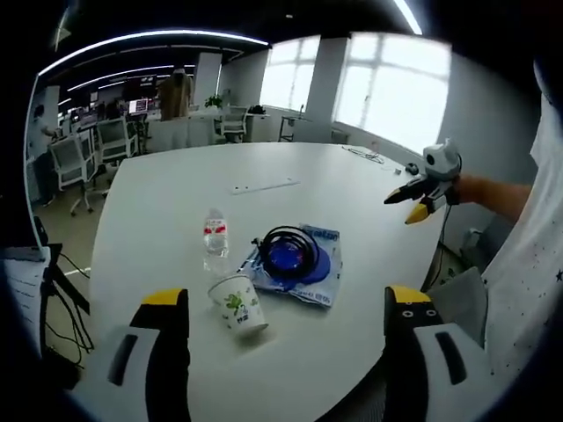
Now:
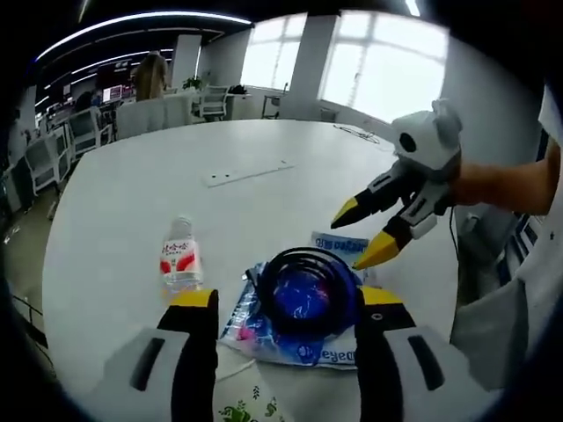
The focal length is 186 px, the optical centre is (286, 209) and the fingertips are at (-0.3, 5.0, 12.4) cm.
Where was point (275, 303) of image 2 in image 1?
[269, 258]
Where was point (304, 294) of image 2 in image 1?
[287, 255]
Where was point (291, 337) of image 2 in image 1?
[276, 277]
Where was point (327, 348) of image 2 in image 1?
[297, 288]
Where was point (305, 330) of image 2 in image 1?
[285, 275]
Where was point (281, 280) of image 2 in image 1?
[274, 246]
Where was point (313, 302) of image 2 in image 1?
[292, 260]
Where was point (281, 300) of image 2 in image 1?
[273, 257]
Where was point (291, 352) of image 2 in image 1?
[274, 284]
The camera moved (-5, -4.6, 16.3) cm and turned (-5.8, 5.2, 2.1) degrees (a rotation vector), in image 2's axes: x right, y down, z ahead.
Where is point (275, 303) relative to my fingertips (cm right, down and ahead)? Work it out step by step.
In image 1: (269, 258)
Lens distortion: too large to triangulate
Depth ≈ 19.0 cm
Right of the camera ≈ -1.2 cm
Down from the camera ≈ 10.7 cm
Offset = (right, down, depth) - fingertips = (-1.2, 10.7, 19.0) - (-0.3, 5.0, 12.4) = (-0.9, 5.7, 6.6) cm
Is that point where the fingertips would close? no
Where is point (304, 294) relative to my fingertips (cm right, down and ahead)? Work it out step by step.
In image 1: (287, 255)
Lens distortion: too large to triangulate
Depth ≈ 20.9 cm
Right of the camera ≈ 2.2 cm
Down from the camera ≈ 10.5 cm
Offset = (right, down, depth) - fingertips = (2.2, 10.5, 20.9) - (-0.3, 5.0, 12.4) = (2.5, 5.5, 8.5) cm
Is that point where the fingertips would close? no
